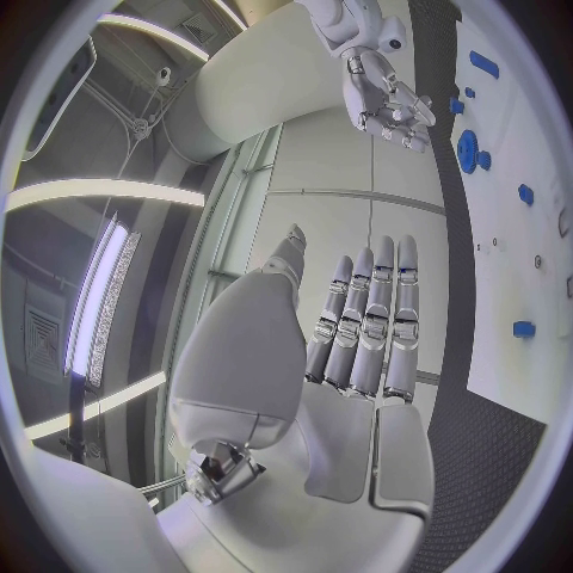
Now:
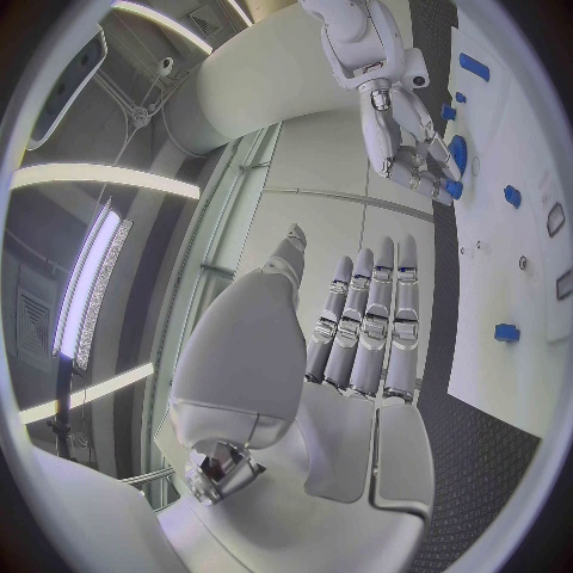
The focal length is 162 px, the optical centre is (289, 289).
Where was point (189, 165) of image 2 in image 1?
[192, 173]
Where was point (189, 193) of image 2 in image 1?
[193, 201]
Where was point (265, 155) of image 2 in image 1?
[268, 158]
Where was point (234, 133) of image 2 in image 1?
[235, 137]
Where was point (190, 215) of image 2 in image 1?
[196, 223]
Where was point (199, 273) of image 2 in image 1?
[208, 280]
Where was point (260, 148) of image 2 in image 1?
[262, 151]
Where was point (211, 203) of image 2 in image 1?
[216, 209]
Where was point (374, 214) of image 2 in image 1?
[381, 209]
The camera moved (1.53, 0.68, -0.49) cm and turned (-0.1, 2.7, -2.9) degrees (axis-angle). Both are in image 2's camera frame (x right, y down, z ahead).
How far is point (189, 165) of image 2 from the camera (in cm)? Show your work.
Match in image 1: (192, 173)
Lens distortion: too large to triangulate
Depth by eye ≈ 175.6 cm
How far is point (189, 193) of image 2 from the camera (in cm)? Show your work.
Match in image 1: (193, 201)
Lens distortion: too large to triangulate
Depth by eye ≈ 121.7 cm
